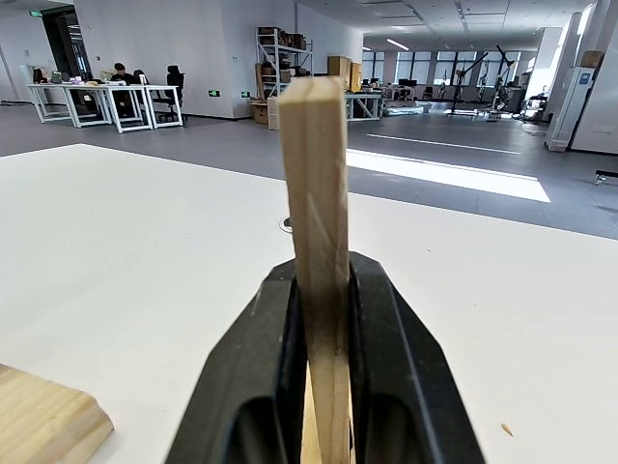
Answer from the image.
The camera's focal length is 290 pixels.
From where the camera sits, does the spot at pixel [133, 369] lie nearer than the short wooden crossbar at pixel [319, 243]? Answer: Nope.
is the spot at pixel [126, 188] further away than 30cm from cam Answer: Yep.
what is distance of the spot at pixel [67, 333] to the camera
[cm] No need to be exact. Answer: 24
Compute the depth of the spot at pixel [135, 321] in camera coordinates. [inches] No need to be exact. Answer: 10
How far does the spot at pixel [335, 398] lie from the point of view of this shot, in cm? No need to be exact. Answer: 9
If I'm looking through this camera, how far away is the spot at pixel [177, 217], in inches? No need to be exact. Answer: 17
